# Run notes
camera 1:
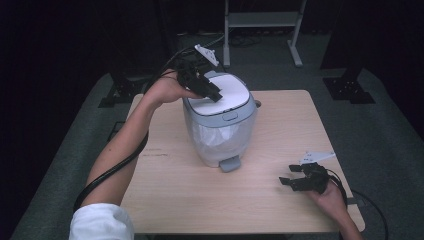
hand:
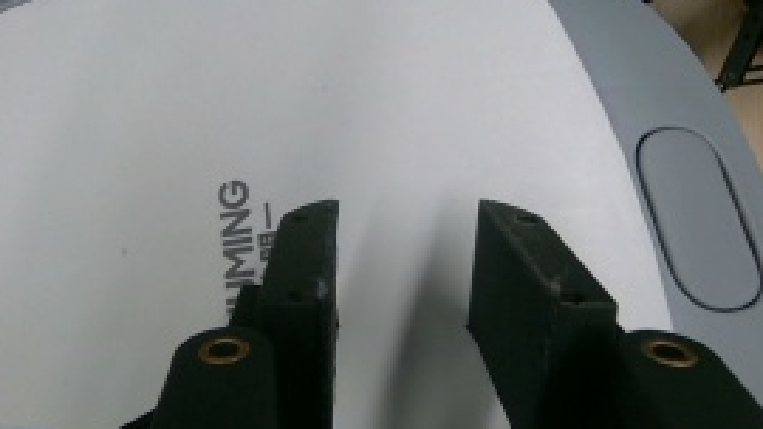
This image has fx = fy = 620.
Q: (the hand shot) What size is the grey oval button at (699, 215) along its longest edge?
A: ~4.1cm
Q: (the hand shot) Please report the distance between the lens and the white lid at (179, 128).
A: ~14.1cm
